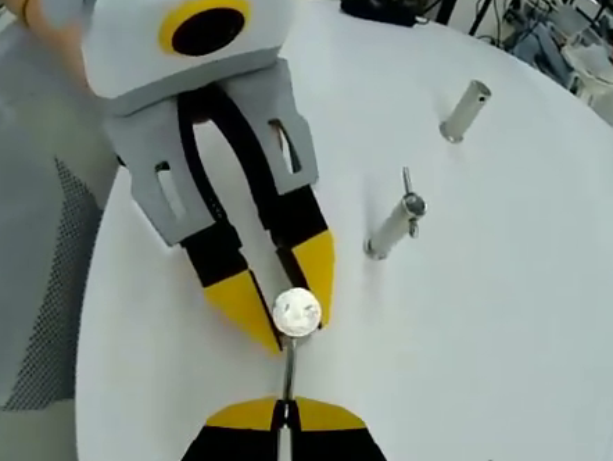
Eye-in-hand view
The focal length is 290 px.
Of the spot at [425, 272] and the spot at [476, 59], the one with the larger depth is the spot at [476, 59].
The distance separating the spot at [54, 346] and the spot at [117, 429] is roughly 0.178 m.
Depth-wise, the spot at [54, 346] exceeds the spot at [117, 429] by 0.088 m.
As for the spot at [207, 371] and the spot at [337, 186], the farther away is the spot at [337, 186].
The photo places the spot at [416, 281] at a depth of 0.186 m.
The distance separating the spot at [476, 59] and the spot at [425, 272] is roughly 0.374 m.
